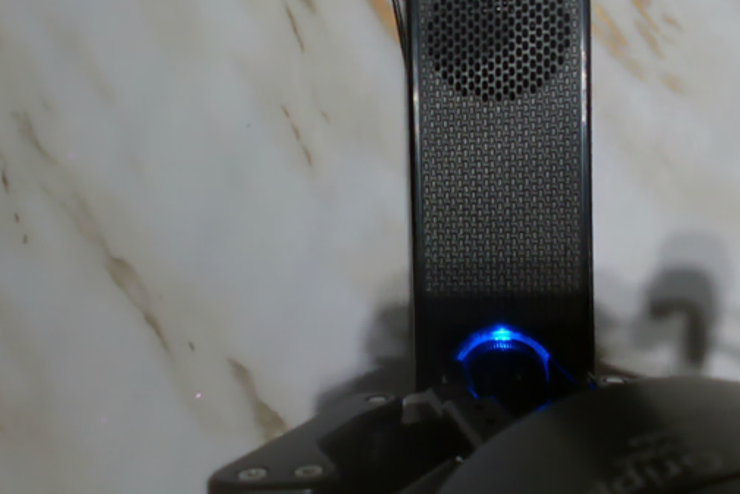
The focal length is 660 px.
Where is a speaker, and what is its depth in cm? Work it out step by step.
Pixel: (497, 18)
Edges: (410, 178), (589, 176)
Size in pixels = sqrt((589 - 410)^2 + (178 - 176)^2) = 179 px
Physical size ≈ 5.9 cm
Depth = focal length * physical size / size in pixels = 660 * 5.9 / 179 = 21.8 cm
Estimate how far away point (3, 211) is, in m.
0.297
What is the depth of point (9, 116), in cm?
29.5
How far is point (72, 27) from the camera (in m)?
0.291
